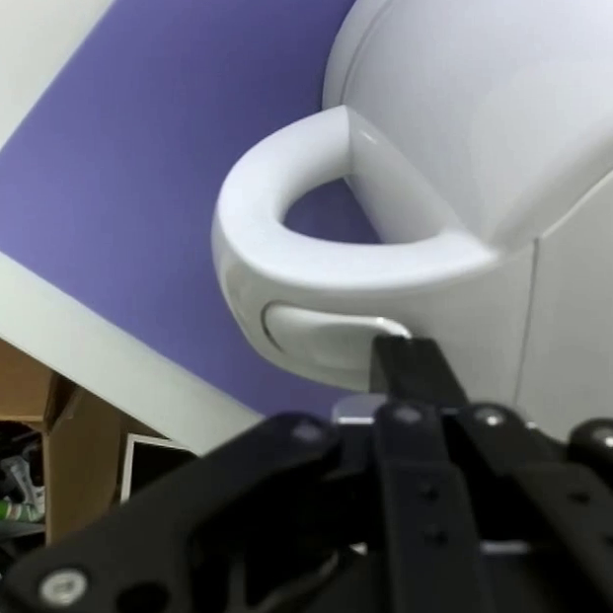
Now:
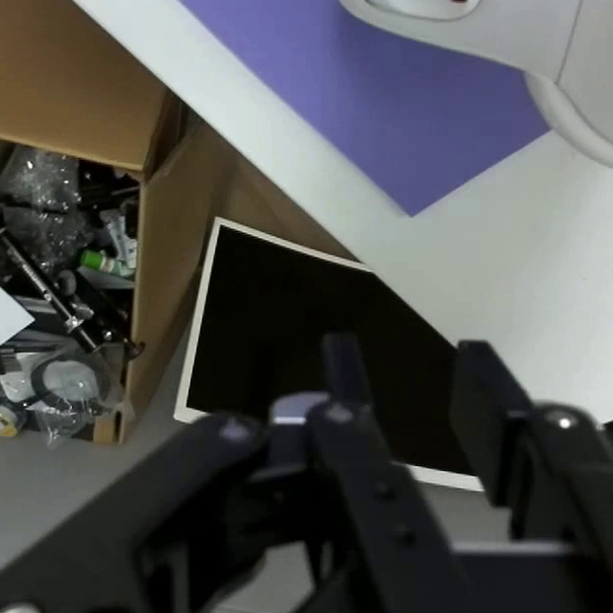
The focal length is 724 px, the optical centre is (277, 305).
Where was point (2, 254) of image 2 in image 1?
out of view
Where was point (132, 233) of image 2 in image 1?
[38, 479]
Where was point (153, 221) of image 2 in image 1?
[61, 468]
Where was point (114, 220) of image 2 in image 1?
[18, 464]
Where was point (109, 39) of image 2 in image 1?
out of view
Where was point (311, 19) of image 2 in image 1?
[208, 291]
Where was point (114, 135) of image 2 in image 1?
[9, 388]
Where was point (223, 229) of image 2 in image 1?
[138, 445]
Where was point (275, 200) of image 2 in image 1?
hidden
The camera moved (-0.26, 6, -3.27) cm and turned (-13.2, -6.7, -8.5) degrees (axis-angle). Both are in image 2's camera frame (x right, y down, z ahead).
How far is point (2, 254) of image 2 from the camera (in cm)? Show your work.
Same point in image 1: out of view, so can't triangulate
Depth ~ 93.2 cm
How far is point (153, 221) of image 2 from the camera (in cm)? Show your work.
Same point in image 1: (61, 468)
Lens distortion: small
Without the rotation = (61, 468) rotated by (13.2, 6.7, 8.5) degrees = (145, 271)
Parallax in y = 271 - 221 = 50 px
Pixels from centre = 271 - 305 = -34 px
Depth = (focal length * move down - pixels from centre * move ahead) / parallax = (724 * 6 - (-34) * (-3.27)) / 50 = (4344 - 111.18) / 50 = 4232.82 / 50 = 84.7 cm
